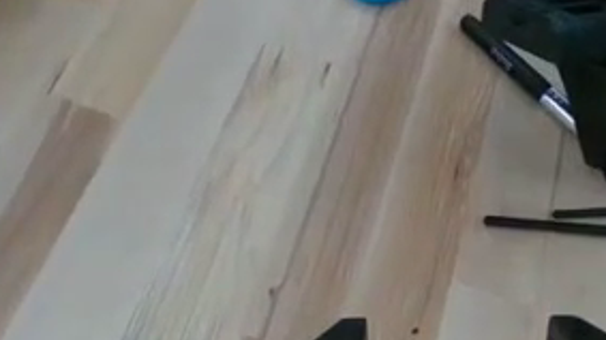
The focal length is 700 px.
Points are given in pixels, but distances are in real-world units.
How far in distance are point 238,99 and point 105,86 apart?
0.212ft

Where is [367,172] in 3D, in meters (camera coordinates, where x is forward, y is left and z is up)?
(0.358, -0.034, -0.001)

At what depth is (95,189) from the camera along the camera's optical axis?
1.101 ft

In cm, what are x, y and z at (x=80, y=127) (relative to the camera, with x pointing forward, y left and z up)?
(35.2, 10.4, 1.9)

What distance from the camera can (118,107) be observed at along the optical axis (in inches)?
14.20

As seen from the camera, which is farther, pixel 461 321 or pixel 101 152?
pixel 101 152

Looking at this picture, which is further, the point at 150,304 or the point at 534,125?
the point at 534,125

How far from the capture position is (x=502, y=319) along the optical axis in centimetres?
32.2

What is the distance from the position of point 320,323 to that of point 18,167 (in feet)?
0.507

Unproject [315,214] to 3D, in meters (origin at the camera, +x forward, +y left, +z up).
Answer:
(0.341, -0.007, -0.022)

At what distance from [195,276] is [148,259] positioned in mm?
22

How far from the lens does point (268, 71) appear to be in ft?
1.263

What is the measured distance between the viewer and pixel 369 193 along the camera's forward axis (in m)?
0.351

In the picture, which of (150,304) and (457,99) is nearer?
(150,304)

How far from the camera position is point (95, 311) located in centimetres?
30.5

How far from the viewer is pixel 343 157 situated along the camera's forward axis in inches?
14.21

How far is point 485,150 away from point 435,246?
7.0 cm

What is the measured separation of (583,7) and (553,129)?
0.112 metres

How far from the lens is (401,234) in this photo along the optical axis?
341mm

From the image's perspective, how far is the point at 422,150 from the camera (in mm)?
370

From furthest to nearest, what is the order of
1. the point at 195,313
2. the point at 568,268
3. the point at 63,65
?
the point at 63,65 > the point at 568,268 > the point at 195,313

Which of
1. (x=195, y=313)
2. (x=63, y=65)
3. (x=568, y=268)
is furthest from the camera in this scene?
(x=63, y=65)

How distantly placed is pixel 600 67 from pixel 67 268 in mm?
253
